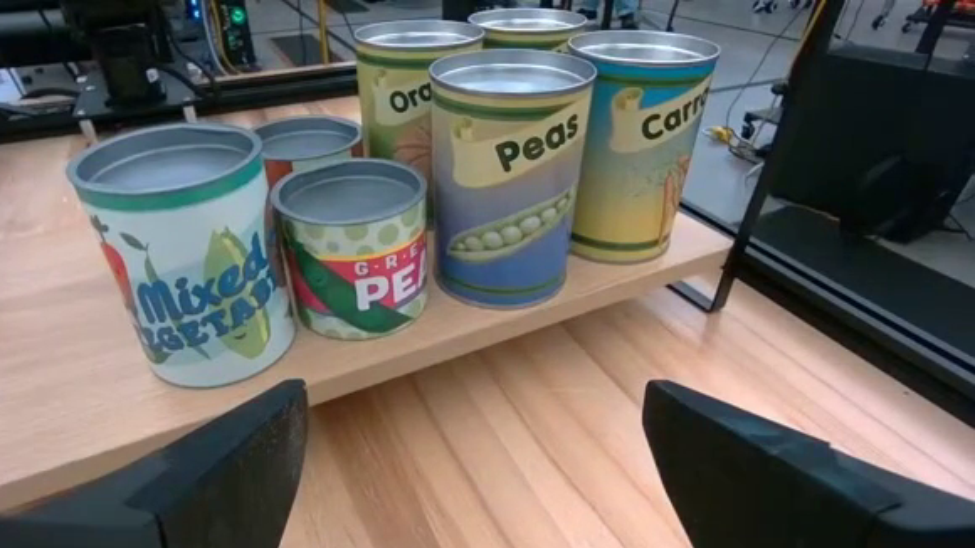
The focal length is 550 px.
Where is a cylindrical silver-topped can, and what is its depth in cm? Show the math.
Pixel: (189, 160)
Edges: (151, 128), (256, 372)
Size in pixels = sqrt((256 - 151)^2 + (372 - 128)^2) = 266 px
Physical size ≈ 10.4 cm
Depth = focal length * physical size / size in pixels = 550 * 10.4 / 266 = 21.5 cm
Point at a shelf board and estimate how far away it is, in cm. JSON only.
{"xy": [36, 402], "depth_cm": 21.2}
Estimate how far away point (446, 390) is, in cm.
27.3
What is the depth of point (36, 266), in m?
0.292
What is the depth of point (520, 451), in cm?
24.3
